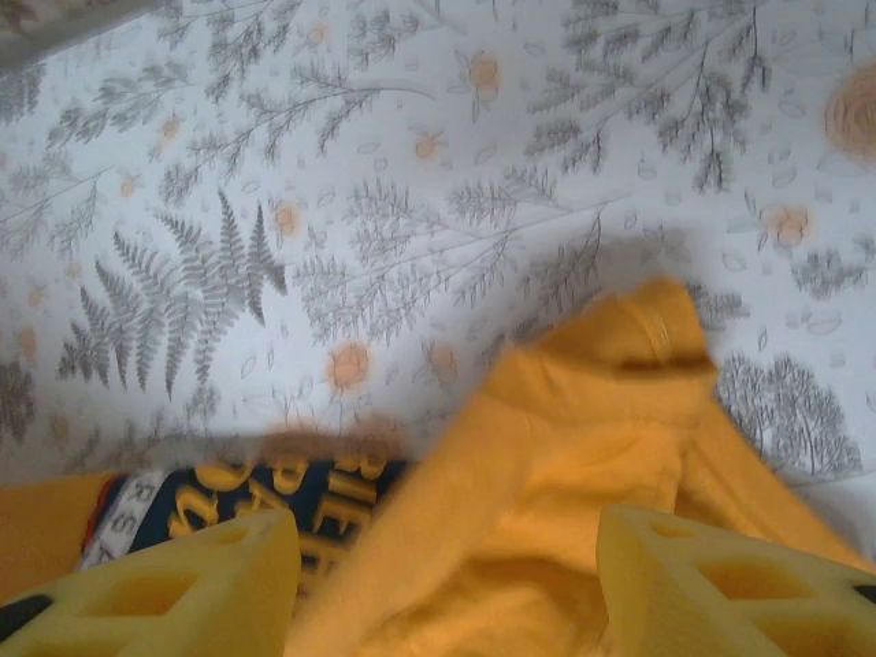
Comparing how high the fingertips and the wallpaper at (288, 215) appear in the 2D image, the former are lower.
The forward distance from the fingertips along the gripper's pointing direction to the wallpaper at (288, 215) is 19.6 centimeters.
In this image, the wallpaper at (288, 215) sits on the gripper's left.
